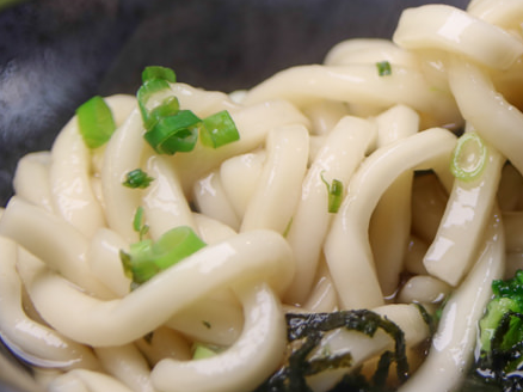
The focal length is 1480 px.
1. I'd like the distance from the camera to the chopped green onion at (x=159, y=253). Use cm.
It's roughly 20.9 cm from the lens.
